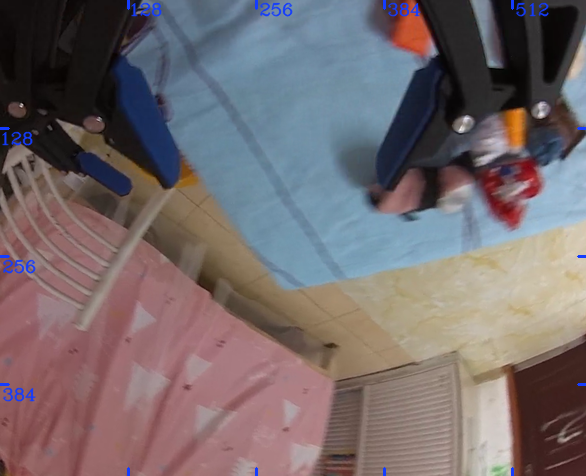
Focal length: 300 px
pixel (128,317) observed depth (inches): 42.0
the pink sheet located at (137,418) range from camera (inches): 38.1
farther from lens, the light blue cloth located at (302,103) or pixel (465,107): light blue cloth located at (302,103)
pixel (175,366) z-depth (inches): 45.6
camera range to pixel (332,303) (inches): 64.1
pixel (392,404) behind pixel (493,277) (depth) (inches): 22.1
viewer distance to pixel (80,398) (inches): 33.6
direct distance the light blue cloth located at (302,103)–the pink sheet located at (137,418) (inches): 51.9
